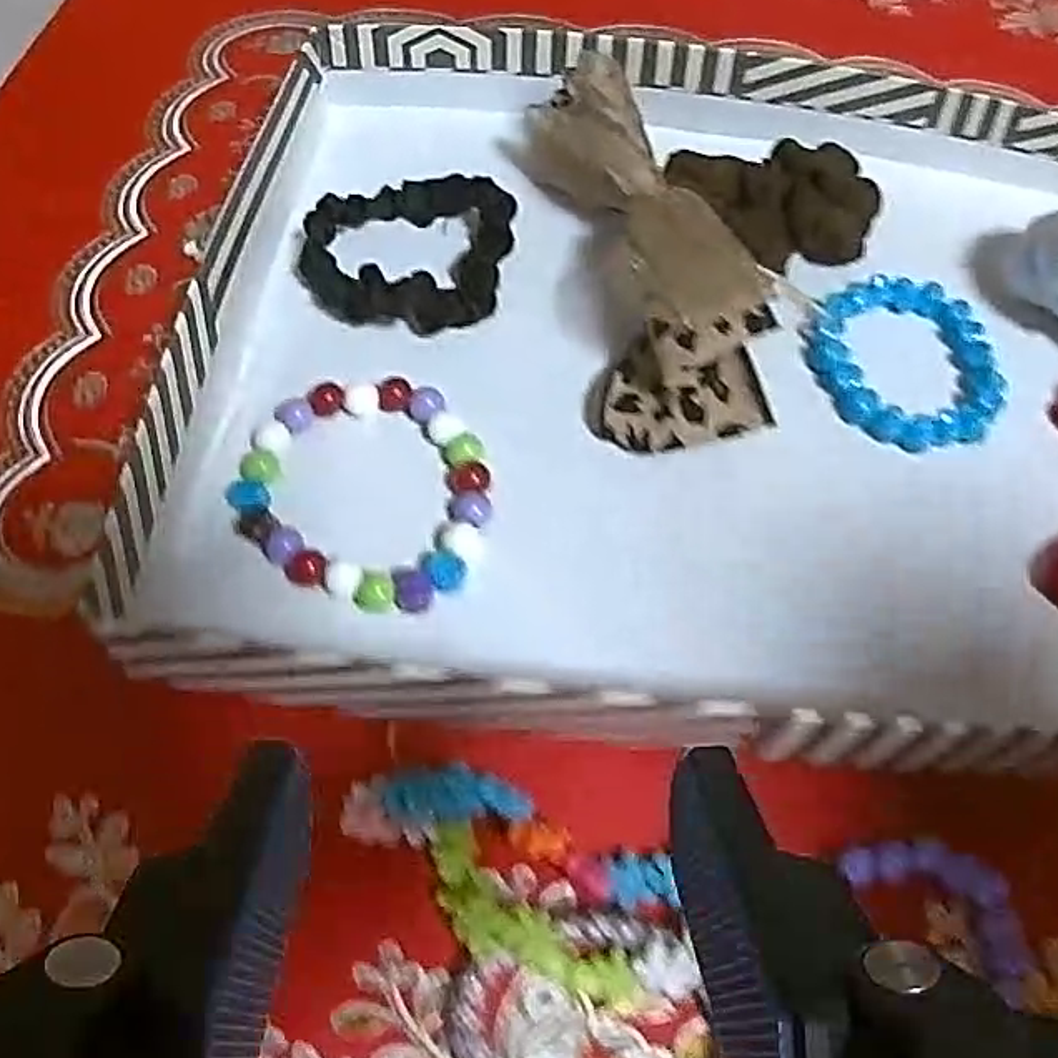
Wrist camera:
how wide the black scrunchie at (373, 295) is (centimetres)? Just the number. 6.2
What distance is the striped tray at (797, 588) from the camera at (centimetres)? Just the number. 25.1
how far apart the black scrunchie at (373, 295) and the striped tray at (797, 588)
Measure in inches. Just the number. 5.5
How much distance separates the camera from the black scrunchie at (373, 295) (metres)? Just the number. 0.280
